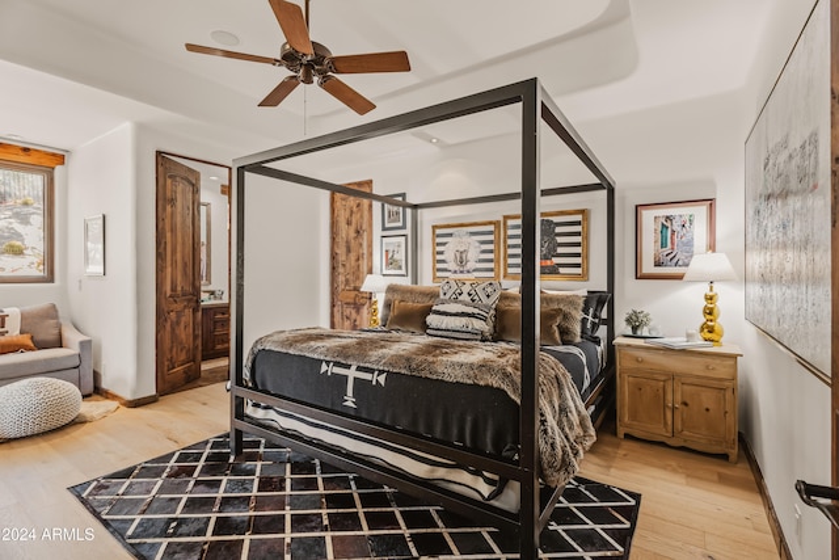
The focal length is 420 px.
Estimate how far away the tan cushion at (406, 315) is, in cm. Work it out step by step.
Endpoints: (391, 307), (429, 313)
True size ≈ 33.0 cm
Apparent size = √((429 - 391)² + (313 - 307)²) = 38 px
Depth = focal length · true size / apparent size = 420 · 33.0 / 38 = 364.7 cm
